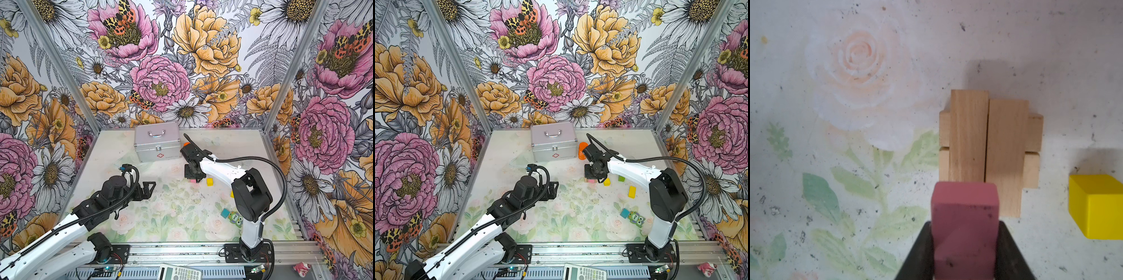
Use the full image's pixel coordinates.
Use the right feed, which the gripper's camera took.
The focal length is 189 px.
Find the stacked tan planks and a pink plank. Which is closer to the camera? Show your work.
Stacked tan planks: at (988, 143), depth ≈ 12.5 cm
Pink plank: at (964, 205), depth ≈ 7.8 cm
Depths: 7.8 < 12.5
Closer to the camera: pink plank
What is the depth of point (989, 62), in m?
0.14
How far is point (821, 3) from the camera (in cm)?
15.2
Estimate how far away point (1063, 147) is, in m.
0.15
